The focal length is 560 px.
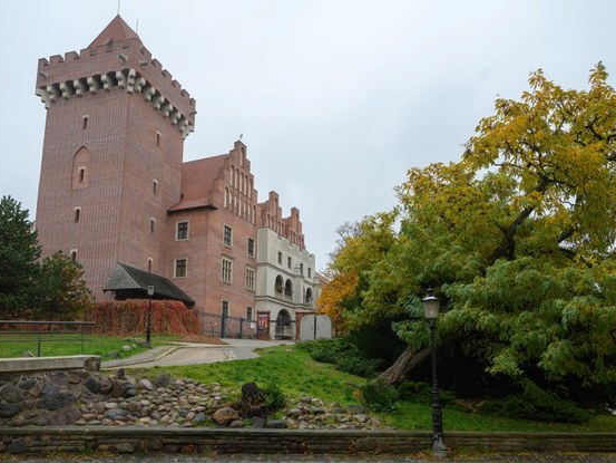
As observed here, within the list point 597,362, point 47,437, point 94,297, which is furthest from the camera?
point 94,297

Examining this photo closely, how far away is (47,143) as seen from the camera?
38549 millimetres

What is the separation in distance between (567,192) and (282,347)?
1420 centimetres

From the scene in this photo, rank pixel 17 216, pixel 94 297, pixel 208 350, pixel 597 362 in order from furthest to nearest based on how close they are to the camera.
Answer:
pixel 94 297
pixel 17 216
pixel 208 350
pixel 597 362

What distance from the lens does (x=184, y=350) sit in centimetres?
2164

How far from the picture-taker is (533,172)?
1396cm

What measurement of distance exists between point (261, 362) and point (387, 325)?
445 centimetres

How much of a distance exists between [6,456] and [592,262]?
42.4 feet

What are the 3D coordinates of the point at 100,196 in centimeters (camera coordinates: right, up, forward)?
(-1313, 219, 3570)

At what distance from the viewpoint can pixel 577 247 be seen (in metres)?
15.3

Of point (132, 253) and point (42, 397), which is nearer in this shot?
point (42, 397)

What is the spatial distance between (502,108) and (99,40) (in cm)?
3501

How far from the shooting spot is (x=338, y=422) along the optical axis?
13.0 meters

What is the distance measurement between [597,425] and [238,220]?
107 feet

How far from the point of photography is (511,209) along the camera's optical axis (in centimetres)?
1449

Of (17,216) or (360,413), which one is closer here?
(360,413)

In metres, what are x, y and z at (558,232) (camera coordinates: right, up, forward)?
(6.48, -0.03, 14.65)

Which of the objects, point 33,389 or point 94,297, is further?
point 94,297

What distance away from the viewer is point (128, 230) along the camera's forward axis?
117 feet

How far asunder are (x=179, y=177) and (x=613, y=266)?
34.9 meters

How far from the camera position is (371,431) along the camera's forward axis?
40.0 feet

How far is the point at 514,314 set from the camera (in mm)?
13616

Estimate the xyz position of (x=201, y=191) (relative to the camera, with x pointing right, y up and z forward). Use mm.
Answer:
(-7992, 2993, 42140)
